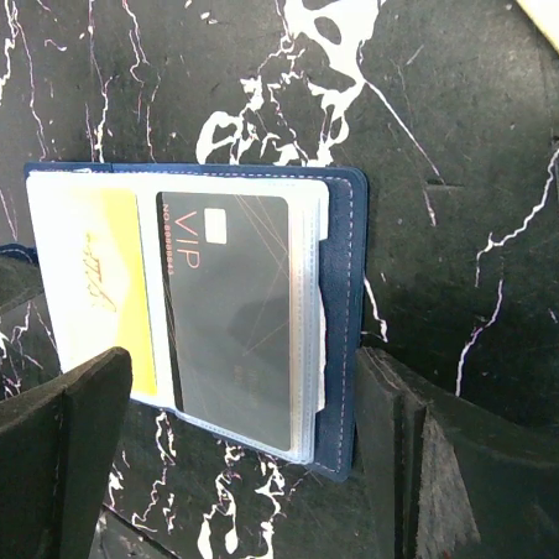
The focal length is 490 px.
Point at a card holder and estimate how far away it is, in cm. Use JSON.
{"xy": [341, 252], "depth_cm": 14.2}
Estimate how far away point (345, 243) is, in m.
0.141
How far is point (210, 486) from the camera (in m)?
0.216
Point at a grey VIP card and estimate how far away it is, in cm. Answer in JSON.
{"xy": [225, 265], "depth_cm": 16.0}
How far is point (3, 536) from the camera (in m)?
0.073
